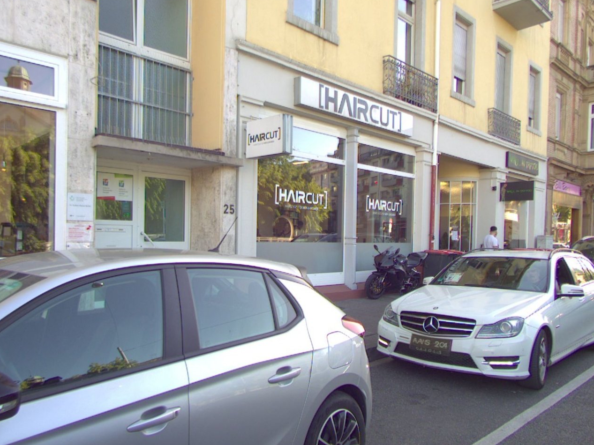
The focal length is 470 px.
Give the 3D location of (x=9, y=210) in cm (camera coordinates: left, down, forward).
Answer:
(517, -22, 787)

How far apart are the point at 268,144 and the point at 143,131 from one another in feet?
6.82

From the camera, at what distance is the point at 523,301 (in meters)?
5.29

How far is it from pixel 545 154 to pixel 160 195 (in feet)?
51.2

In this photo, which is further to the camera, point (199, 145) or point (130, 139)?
point (199, 145)

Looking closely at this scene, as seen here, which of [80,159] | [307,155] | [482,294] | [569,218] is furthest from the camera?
[569,218]

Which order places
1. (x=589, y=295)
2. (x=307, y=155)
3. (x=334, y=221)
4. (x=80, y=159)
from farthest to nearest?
(x=334, y=221) > (x=307, y=155) > (x=589, y=295) > (x=80, y=159)

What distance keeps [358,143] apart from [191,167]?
3919 millimetres

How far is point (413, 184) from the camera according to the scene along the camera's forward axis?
1269 cm

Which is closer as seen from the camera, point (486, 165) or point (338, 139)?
point (338, 139)

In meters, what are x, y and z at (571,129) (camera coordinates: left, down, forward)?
(-11.61, -3.81, 21.45)

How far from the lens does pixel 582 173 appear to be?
889 inches

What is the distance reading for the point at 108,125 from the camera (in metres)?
6.16

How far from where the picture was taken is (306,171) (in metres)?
16.4

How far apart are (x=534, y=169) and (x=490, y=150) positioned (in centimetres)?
383

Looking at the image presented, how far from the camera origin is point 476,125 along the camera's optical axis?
14286mm

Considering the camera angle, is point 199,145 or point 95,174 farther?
point 199,145

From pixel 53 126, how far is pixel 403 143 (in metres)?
8.56

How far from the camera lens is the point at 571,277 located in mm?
6569

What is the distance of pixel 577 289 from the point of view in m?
5.84

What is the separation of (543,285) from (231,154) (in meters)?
4.81

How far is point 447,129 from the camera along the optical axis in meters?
13.3

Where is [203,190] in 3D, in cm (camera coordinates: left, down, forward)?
(164, -53, 799)
